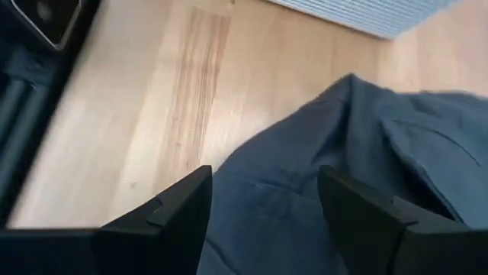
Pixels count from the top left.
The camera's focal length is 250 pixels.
Sideways distance, fingertips to the garment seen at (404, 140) in centimetres? Round it.
Answer: right by 6 cm
Advance the TCP 2.4 cm along its approach direction: would it remain short of the garment? Yes or no?
Answer: no
